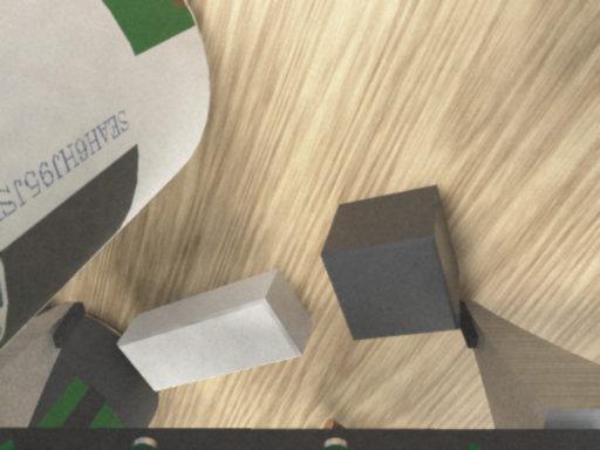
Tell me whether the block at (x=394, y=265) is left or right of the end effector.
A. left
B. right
B

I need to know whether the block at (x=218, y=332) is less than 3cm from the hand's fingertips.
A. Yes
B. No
A

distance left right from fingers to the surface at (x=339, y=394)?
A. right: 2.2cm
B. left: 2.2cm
A

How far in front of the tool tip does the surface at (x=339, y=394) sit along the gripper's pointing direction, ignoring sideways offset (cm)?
1.2cm

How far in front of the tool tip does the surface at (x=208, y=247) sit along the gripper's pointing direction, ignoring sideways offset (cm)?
1.6cm

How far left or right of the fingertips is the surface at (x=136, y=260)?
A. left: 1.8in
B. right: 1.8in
A

